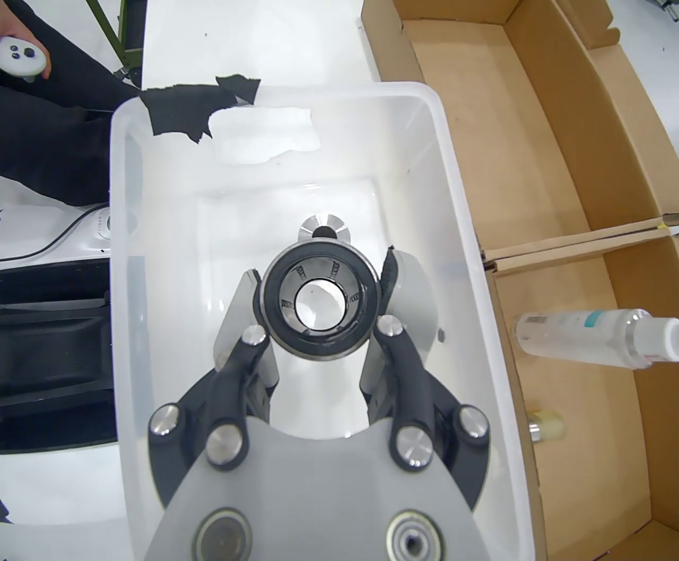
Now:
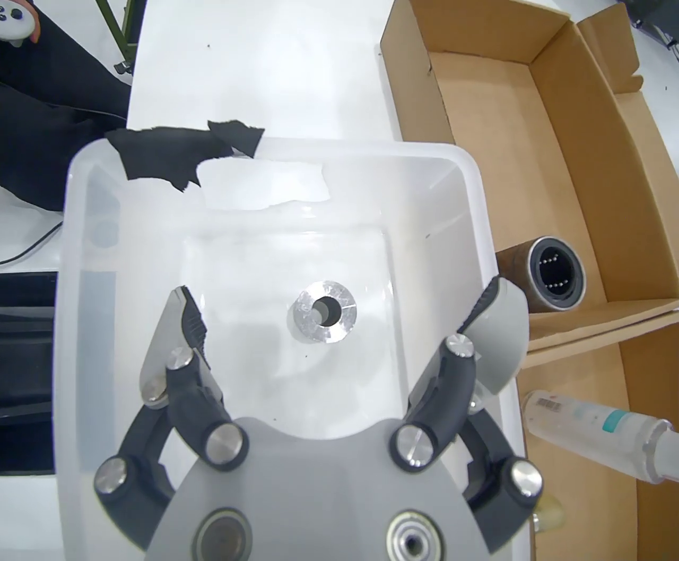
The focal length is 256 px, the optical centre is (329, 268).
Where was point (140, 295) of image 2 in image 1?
[166, 248]
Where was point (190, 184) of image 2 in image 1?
[203, 135]
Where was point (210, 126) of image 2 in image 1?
[218, 81]
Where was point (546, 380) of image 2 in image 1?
[535, 306]
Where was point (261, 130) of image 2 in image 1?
[258, 81]
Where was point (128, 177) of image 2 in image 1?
[154, 133]
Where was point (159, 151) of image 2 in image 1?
[179, 105]
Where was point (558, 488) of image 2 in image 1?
[557, 406]
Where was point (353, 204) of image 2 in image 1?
[342, 152]
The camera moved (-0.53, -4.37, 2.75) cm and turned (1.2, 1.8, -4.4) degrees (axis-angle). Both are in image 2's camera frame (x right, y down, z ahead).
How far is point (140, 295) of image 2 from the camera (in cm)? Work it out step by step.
Same point in image 1: (166, 248)
Lens distortion: small
Corrected for the turn = (166, 248) rotated by (-1.2, -1.8, 4.4) degrees = (157, 240)
Parallax in y = 240 - 295 = -55 px
Pixels from centre = 240 - 268 = -28 px
Depth = (focal length * move down - pixels from centre * move ahead) / parallax = (256 * (-4.37) - (-28) * 2.75) / (-55) = (-1118.72 - (-77)) / (-55) = -1041.72 / (-55) = 18.9 cm
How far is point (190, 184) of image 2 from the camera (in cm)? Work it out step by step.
Same point in image 1: (203, 135)
Lens distortion: small
Corrected for the turn = (203, 135) rotated by (-1.2, -1.8, 4.4) degrees = (205, 130)
Parallax in y = 130 - 184 = -54 px
Pixels from centre = 130 - 268 = -138 px
Depth = (focal length * move down - pixels from centre * move ahead) / parallax = (256 * (-4.37) - (-138) * 2.75) / (-54) = (-1118.72 - (-379.5)) / (-54) = -739.22 / (-54) = 13.7 cm
